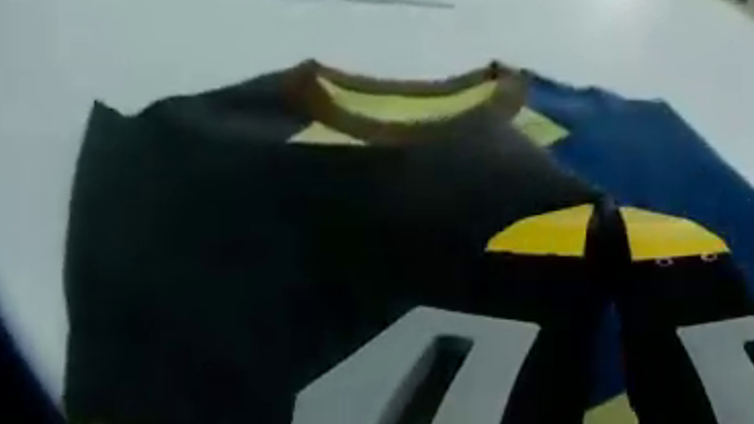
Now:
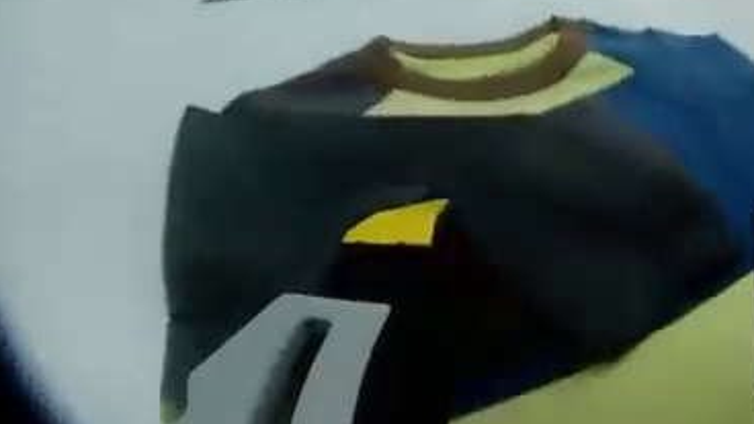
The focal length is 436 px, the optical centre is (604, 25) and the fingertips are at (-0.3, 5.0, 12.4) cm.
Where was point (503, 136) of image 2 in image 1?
[420, 185]
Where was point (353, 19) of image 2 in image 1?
[291, 33]
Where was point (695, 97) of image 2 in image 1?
[629, 169]
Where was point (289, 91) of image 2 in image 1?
[211, 103]
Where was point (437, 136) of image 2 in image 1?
[357, 174]
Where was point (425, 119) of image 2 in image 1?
[348, 154]
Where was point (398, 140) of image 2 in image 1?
[317, 175]
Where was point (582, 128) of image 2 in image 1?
[503, 188]
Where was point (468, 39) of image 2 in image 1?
[401, 76]
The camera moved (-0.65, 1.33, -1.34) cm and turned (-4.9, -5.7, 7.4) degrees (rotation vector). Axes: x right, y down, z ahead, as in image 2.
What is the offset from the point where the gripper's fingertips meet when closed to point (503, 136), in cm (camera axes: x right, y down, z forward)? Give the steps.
In image 1: (420, 185)
Lens distortion: too large to triangulate
Depth: about 18.6 cm
Right of the camera: about -4.5 cm
Down from the camera: about 4.9 cm
From the fingertips = (right, down, depth) - fingertips = (-4.5, 4.9, 18.6) - (-0.3, 5.0, 12.4) = (-4.2, -0.1, 6.2) cm
Would the fingertips close on that exact spot? no
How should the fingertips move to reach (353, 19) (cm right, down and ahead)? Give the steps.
In image 1: (291, 33)
Lens distortion: too large to triangulate
Depth: about 25.8 cm
Right of the camera: about -16.9 cm
Down from the camera: about -0.4 cm
From the fingertips = (right, down, depth) - fingertips = (-16.9, -0.4, 25.8) - (-0.3, 5.0, 12.4) = (-16.6, -5.4, 13.4) cm
Would the fingertips close on that exact spot? no
